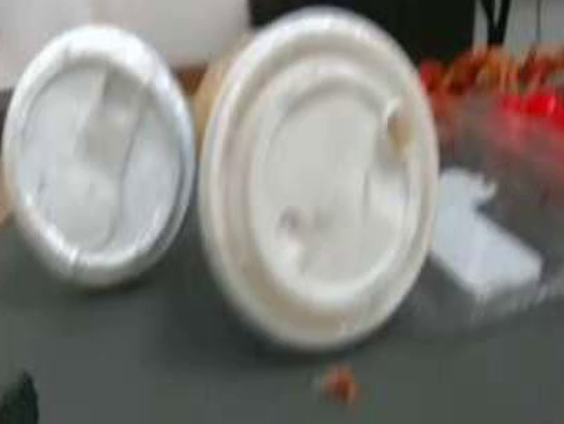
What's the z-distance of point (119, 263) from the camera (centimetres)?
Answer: 30.4 centimetres
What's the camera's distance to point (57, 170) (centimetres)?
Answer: 29.4 centimetres
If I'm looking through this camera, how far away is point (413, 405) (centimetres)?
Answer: 21.3 centimetres
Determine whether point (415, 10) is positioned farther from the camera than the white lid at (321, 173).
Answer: yes
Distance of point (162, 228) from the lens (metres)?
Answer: 0.306 metres
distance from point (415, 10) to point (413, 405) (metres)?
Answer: 0.516 metres
